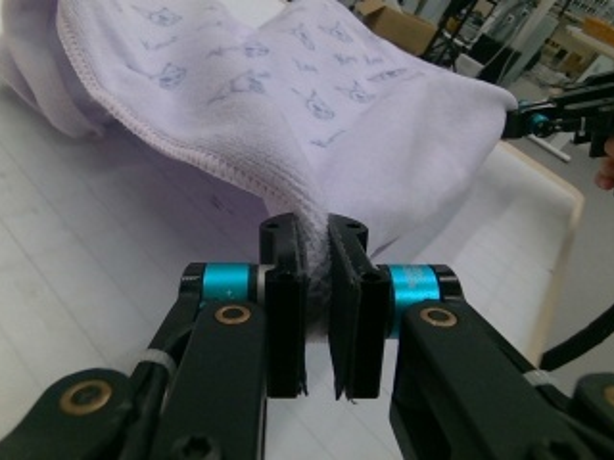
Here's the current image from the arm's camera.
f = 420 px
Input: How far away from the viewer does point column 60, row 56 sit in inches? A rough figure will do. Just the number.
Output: 7
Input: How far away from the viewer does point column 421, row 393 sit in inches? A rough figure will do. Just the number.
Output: 3
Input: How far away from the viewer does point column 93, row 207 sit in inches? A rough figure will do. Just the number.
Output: 7
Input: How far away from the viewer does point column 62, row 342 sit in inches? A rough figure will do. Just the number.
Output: 5
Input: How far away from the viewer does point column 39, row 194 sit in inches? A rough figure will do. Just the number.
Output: 7
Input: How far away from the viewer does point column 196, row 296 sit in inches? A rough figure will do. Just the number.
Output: 3
